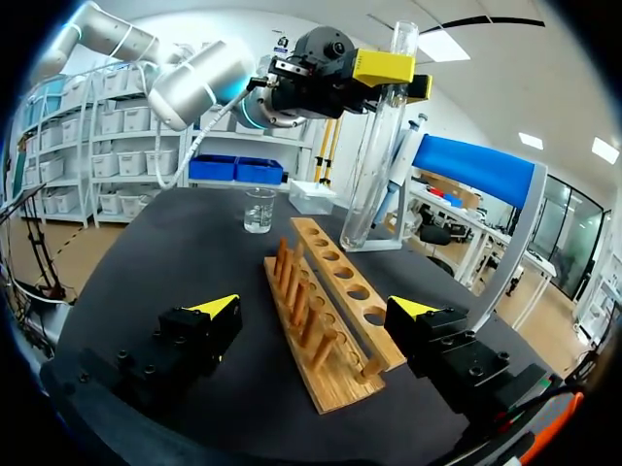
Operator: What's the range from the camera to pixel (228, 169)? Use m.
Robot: 1.551 metres
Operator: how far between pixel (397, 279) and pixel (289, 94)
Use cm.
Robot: 34.2 centimetres
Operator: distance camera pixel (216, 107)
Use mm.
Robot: 1307 millimetres
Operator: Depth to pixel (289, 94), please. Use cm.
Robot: 18.0 centimetres
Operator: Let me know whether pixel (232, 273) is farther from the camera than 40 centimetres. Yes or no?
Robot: No
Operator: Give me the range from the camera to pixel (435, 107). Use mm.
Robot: 2685 millimetres
